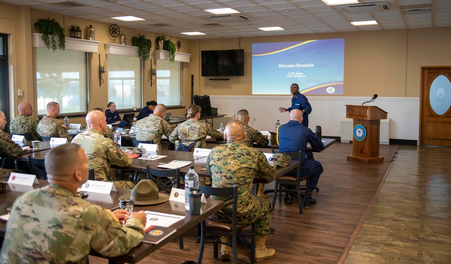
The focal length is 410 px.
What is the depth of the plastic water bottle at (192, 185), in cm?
311.1
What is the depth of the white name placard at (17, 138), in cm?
577.0
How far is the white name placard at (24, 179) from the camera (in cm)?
317.0
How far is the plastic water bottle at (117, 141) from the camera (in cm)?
590.2
